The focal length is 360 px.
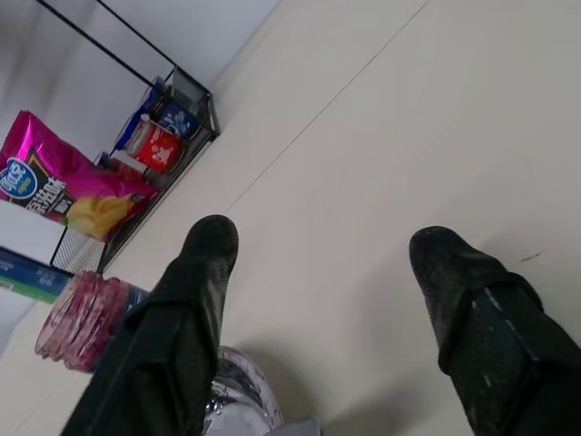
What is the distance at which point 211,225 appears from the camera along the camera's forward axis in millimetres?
99

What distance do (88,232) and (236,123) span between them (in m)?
0.285

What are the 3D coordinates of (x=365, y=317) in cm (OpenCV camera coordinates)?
(3.3, 4.1, 14.8)

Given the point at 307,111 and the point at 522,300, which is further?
the point at 307,111

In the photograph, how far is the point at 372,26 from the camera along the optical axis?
0.950 ft

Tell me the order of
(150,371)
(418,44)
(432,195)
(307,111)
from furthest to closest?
(307,111) > (418,44) > (432,195) > (150,371)

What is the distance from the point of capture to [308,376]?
0.154m

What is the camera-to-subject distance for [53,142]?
453 mm

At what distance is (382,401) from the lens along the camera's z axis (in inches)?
4.98

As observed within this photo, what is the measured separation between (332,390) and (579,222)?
0.105 m

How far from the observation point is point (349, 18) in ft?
1.089

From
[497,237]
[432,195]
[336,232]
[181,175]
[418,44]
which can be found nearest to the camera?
[497,237]

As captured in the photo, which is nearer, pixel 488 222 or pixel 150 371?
pixel 150 371

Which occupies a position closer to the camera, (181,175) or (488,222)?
(488,222)

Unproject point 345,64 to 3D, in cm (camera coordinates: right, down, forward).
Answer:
(4.9, -12.6, 29.1)

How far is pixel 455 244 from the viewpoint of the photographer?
0.089 metres

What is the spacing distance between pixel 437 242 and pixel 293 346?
0.099 m

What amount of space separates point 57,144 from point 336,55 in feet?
1.220

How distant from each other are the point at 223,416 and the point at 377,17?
12.01 inches

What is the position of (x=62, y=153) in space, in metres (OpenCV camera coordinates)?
(-0.290, -0.085, 0.460)

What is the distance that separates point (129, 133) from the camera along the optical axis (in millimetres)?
481

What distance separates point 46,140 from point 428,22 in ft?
1.478

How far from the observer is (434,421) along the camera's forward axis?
0.112 m
